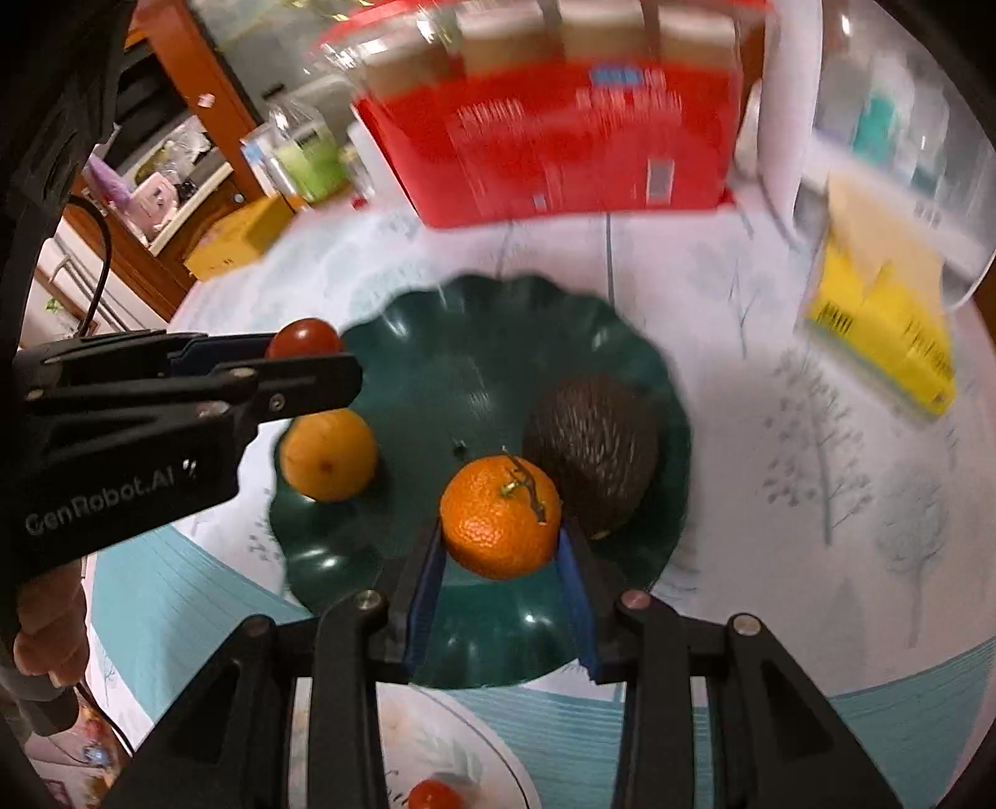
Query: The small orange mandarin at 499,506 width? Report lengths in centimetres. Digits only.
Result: 3.6
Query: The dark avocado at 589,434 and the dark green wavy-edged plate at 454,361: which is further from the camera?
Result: dark green wavy-edged plate
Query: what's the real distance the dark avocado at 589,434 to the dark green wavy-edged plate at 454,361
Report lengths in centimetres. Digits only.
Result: 12.2
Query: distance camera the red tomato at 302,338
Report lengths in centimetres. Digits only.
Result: 12.6
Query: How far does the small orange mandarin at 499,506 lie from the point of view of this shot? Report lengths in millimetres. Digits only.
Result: 106
